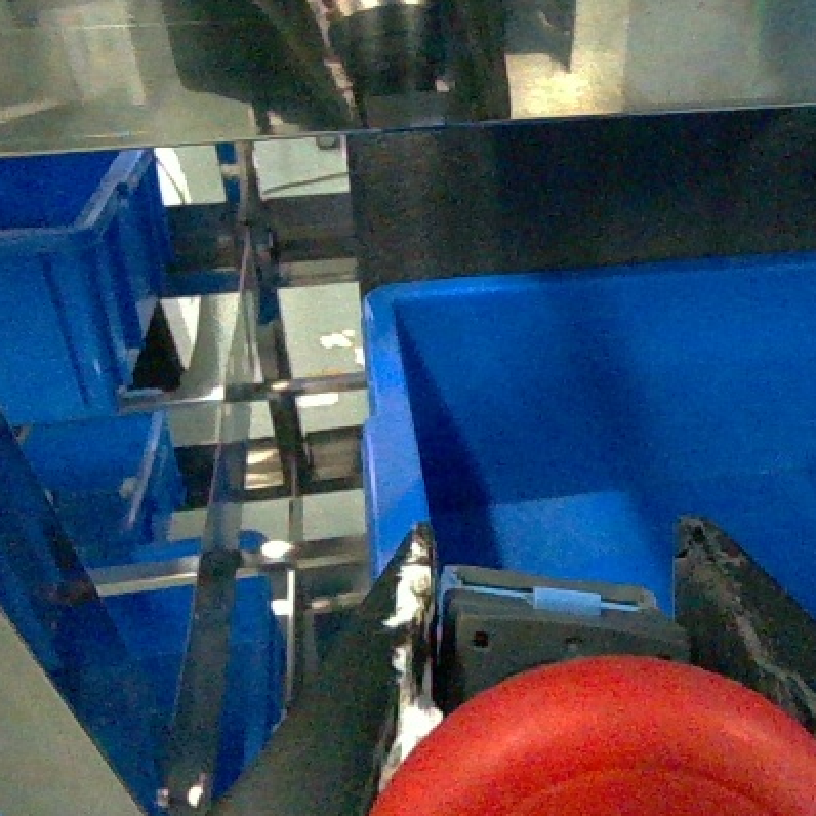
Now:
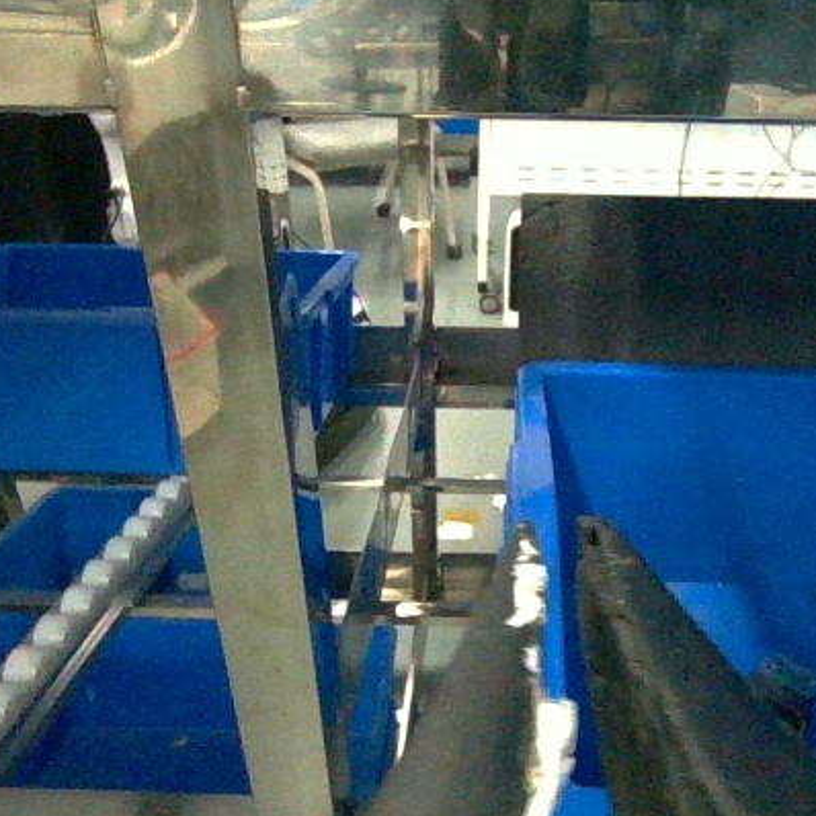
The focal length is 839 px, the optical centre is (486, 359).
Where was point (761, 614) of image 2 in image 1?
[653, 518]
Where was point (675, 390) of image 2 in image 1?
[547, 298]
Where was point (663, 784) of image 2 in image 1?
on the gripper
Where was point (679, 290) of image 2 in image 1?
[543, 180]
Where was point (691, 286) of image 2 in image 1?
[557, 174]
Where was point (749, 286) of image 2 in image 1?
[623, 168]
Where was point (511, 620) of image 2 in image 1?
on the gripper
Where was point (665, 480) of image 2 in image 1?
[542, 395]
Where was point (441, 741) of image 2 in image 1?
on the gripper
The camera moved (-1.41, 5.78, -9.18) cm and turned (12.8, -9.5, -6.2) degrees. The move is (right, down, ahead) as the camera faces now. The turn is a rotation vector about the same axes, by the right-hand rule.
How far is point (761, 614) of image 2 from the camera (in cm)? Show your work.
Match in image 1: (653, 518)
Lens distortion: small
Corrected for the turn = (653, 518) rotated by (-12.8, 9.5, 6.2) degrees = (791, 766)
Disparity in y = 766 - 614 = 152 px
Pixels from centre = 766 - 359 = 407 px
Depth = (focal length · move down - pixels from centre · move ahead) / disparity = (839 · 5.78 - 407 · (-9.18)) / 152 = (4849.42 - (-3736.26)) / 152 = 8585.68 / 152 = 56.5 cm
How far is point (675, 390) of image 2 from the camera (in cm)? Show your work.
Match in image 1: (547, 298)
Lens distortion: small
Corrected for the turn = (547, 298) rotated by (-12.8, 9.5, 6.2) degrees = (688, 503)
Disparity in y = 503 - 390 = 113 px
Pixels from centre = 503 - 359 = 144 px
Depth = (focal length · move down - pixels from centre · move ahead) / disparity = (839 · 5.78 - 144 · (-9.18)) / 113 = (4849.42 - (-1321.92)) / 113 = 6171.34 / 113 = 54.6 cm
